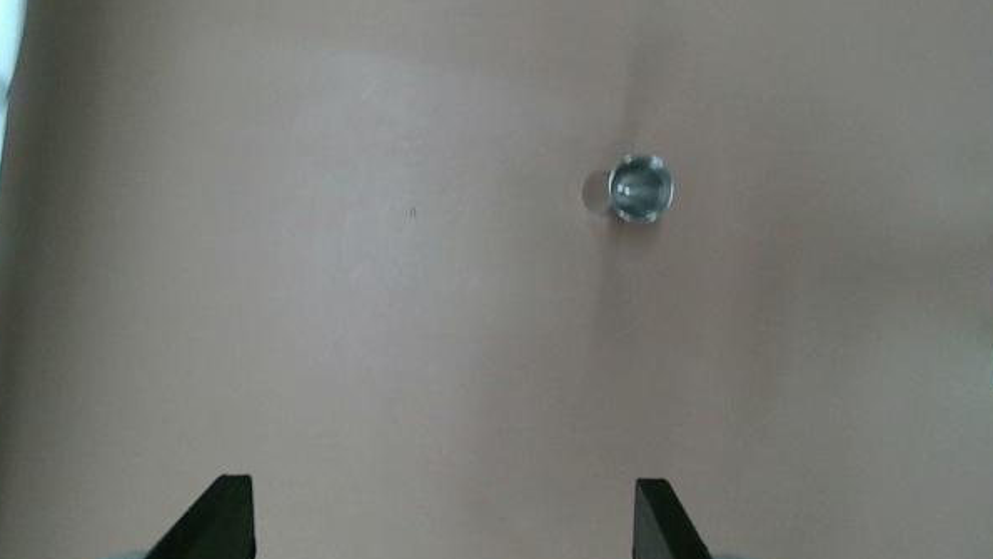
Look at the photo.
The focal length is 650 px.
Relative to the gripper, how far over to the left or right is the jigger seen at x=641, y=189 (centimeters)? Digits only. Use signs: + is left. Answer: -14.5
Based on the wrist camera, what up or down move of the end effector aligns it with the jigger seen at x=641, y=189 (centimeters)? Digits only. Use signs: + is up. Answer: +7.4
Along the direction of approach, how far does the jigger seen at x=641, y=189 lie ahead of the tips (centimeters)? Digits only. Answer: 41.4
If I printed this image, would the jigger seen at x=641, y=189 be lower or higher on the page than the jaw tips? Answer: higher
